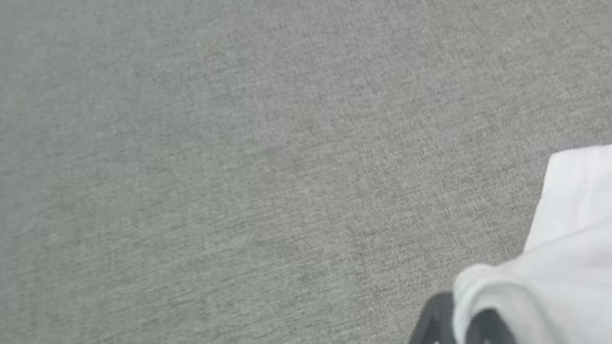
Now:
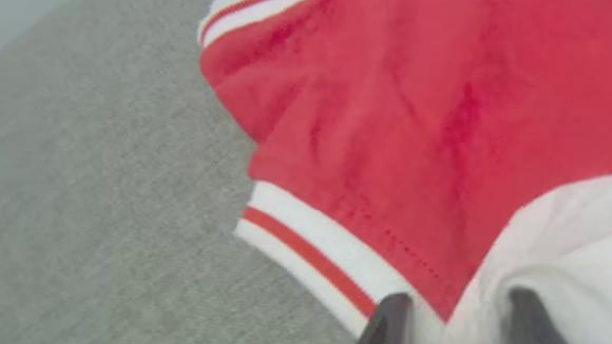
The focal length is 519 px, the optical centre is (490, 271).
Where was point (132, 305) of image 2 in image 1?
[221, 52]
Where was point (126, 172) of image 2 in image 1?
out of view
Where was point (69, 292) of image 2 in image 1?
[183, 39]
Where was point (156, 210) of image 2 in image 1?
[252, 12]
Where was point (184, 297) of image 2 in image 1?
[254, 54]
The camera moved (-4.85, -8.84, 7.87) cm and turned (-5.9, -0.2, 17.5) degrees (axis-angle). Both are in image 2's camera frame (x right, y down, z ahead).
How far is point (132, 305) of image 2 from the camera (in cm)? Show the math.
Same point in image 1: (221, 52)
Lens distortion: too large to triangulate
Estimated depth ≈ 13.8 cm
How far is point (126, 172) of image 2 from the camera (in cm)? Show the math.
Same point in image 1: out of view, so can't triangulate
Estimated depth ≈ 15.9 cm
